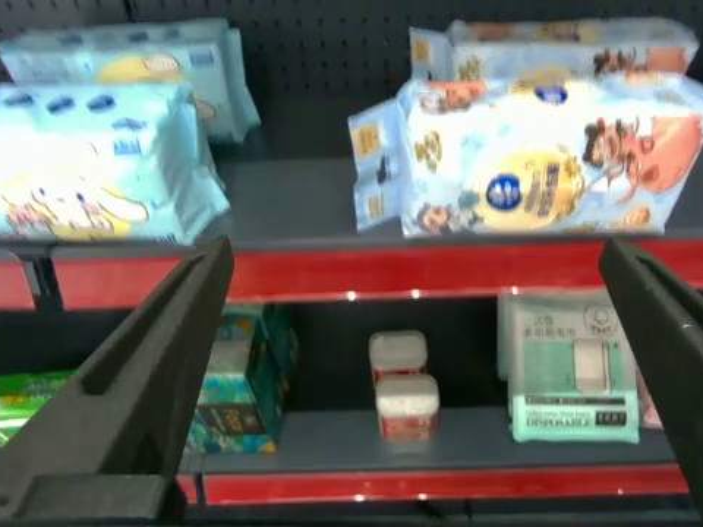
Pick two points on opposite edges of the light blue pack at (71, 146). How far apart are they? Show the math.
Actual size ≈ 12.1 cm
Edges: (71, 85), (71, 239)
Size in pixels = 239 - 85 = 154 px
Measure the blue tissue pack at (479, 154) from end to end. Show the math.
Actual size ≈ 24.5 cm
Edges: (355, 157), (699, 151)
Size in pixels = √((699 - 355)² + (157 - 151)²) = 344 px
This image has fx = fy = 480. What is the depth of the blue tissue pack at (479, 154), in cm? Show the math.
Depth = focal length × actual size / size in pixels = 480 × 24.5 / 344 = 34.2 cm
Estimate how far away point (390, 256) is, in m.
0.380
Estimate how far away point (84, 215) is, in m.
0.361
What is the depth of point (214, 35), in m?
0.463
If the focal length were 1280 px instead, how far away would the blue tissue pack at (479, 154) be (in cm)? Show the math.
Depth = focal length × actual size / size in pixels = 1280 × 24.5 / 344 = 91.2 cm
